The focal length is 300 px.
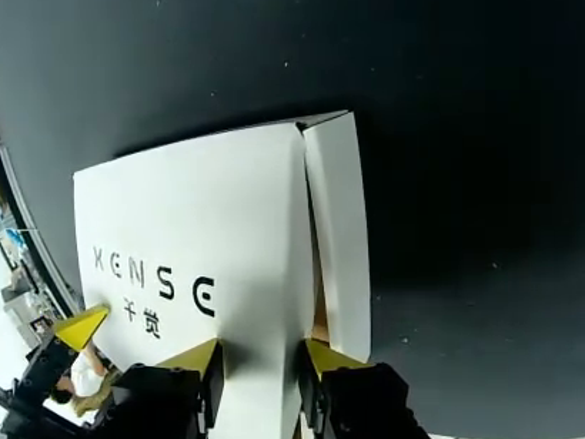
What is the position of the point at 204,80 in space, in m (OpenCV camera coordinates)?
(-0.044, -0.073, 0.140)

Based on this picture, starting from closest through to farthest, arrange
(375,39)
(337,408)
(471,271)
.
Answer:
1. (337,408)
2. (375,39)
3. (471,271)

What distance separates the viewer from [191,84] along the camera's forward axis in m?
0.144

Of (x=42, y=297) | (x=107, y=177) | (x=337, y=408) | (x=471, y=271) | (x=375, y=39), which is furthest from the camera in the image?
(x=42, y=297)

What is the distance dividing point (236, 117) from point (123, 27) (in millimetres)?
112

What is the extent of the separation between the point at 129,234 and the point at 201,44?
10.7 centimetres

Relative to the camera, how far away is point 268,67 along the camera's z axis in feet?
0.401

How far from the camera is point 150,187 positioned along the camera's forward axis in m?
0.127

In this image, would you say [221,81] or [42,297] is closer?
[221,81]

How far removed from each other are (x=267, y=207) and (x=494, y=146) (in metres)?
0.089

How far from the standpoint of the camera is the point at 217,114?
0.146 metres

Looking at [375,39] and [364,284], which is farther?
[364,284]

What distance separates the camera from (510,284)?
0.111 metres

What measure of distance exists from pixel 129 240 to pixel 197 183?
0.211ft

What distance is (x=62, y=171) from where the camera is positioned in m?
0.285

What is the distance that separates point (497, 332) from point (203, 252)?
150 mm

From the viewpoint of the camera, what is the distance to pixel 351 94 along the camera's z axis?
113 millimetres

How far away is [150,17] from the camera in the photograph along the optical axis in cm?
13.4

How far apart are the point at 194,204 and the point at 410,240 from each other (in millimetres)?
93

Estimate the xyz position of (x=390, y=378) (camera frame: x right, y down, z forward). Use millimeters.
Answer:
(29, 44, 73)

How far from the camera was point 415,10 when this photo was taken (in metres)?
0.084

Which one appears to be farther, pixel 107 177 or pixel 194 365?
pixel 107 177

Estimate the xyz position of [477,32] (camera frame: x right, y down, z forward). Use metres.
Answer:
(0.069, -0.067, 0.077)
